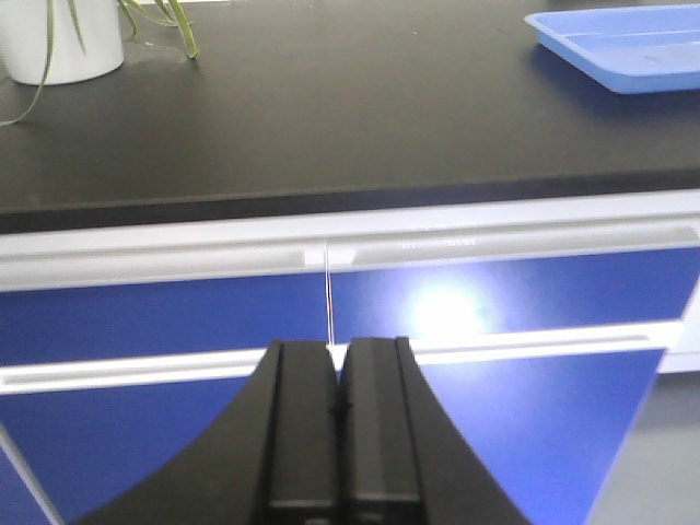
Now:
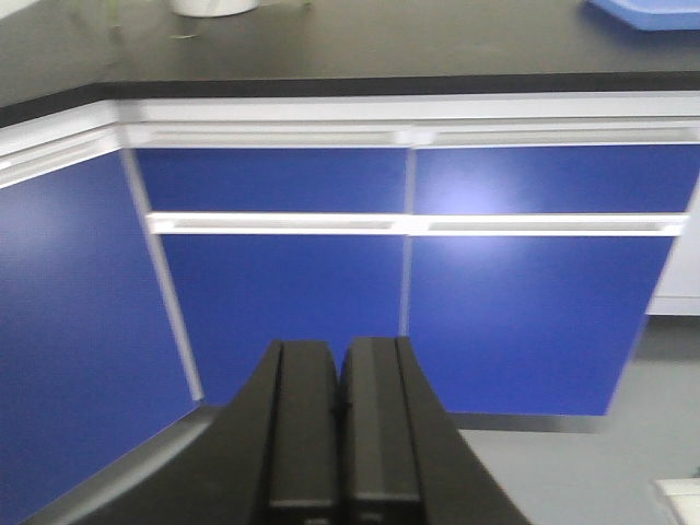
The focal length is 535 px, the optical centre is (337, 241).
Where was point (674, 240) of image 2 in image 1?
[666, 349]
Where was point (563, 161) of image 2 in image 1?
[528, 273]
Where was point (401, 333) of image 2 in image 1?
hidden
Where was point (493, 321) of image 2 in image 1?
hidden
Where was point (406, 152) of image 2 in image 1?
[322, 274]
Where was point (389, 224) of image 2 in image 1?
hidden
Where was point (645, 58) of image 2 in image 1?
[630, 142]
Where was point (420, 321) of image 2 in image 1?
hidden
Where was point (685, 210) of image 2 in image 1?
[681, 316]
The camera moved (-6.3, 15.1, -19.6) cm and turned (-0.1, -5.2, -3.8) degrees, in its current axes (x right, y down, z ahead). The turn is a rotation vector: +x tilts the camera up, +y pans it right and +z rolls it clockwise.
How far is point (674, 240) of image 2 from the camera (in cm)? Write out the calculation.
In image 1: (666, 349)
Lens distortion: small
With the camera's turn undone = (666, 349) rotated by (0.1, 5.2, 3.8) degrees = (728, 379)
Disparity in y = 379 - 240 = 139 px
Pixels from centre = 379 - 241 = 138 px
Depth = (focal length · move down - pixels from centre · move ahead) / disparity = (535 · 15.1 - 138 · (-19.6)) / 139 = (8078.5 - (-2704.8)) / 139 = 10783.3 / 139 = 77.6 cm
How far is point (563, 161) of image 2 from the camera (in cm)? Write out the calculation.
In image 1: (528, 273)
Lens distortion: small
With the camera's turn undone = (528, 273) rotated by (0.1, 5.2, 3.8) degrees = (582, 288)
Disparity in y = 288 - 161 = 127 px
Pixels from centre = 288 - 241 = 47 px
Depth = (focal length · move down - pixels from centre · move ahead) / disparity = (535 · 15.1 - 47 · (-19.6)) / 127 = (8078.5 - (-921.2)) / 127 = 8999.7 / 127 = 70.9 cm
